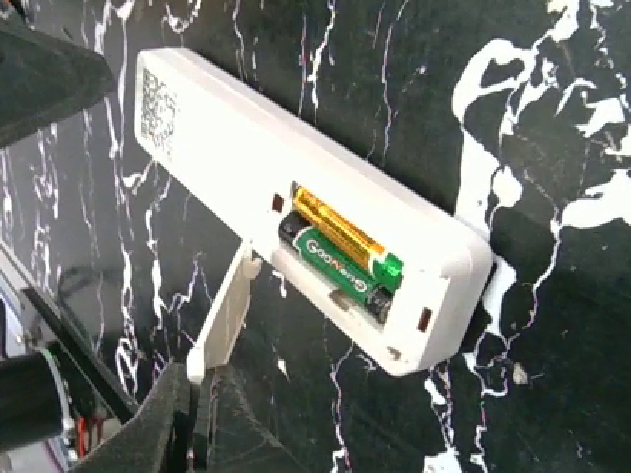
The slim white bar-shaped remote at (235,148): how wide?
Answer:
3.9 cm
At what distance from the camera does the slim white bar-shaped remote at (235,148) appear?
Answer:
19.7 cm
